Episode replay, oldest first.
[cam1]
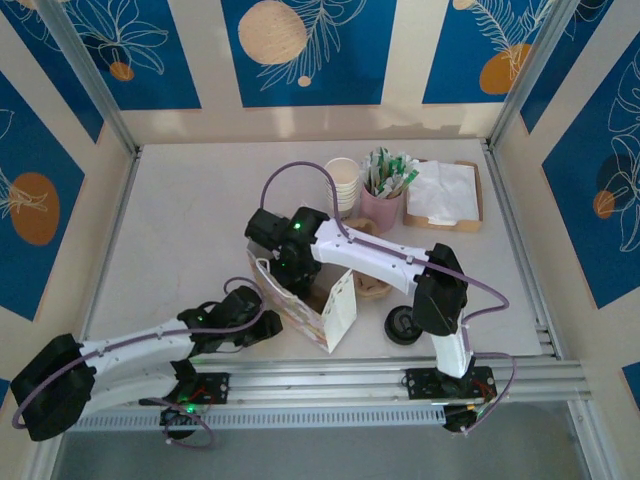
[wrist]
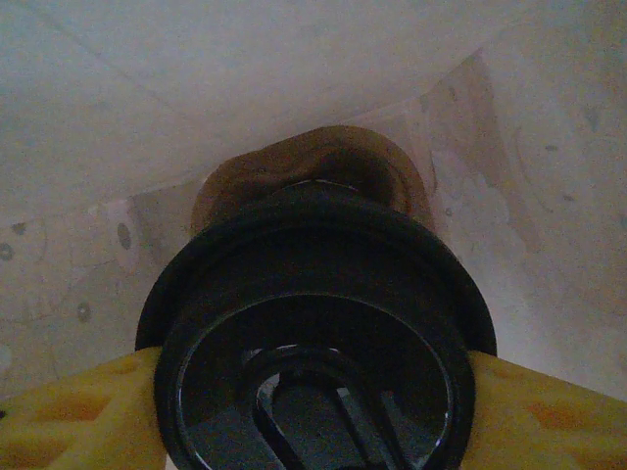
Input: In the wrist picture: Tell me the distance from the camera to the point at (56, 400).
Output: Along the camera's viewing axis, the point at (56, 400) is 0.070 m out.
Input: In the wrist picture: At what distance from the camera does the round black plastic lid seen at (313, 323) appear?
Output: The camera is separated from the round black plastic lid seen at (313, 323) by 0.079 m.
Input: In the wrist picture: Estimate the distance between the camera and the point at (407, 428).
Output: The distance from the camera to the point at (407, 428) is 0.081 m.
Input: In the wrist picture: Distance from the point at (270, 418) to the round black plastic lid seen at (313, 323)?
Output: In the real scene, the round black plastic lid seen at (313, 323) and the point at (270, 418) are separated by 0.023 m, point to point.
